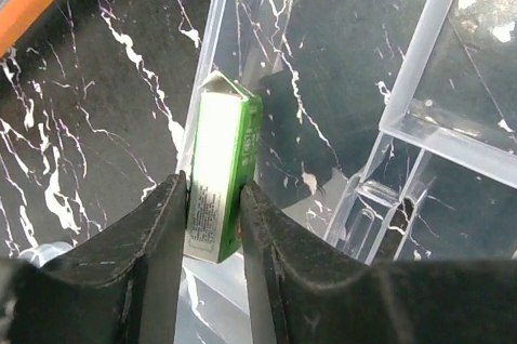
Question: teleop check: sideways distance from claw to the green packet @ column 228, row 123 in millimetres?
Answer: Right 6 mm

Question: What is the remaining forward travel for the fingers to reach the green packet in millimetres?
Answer: 9 mm

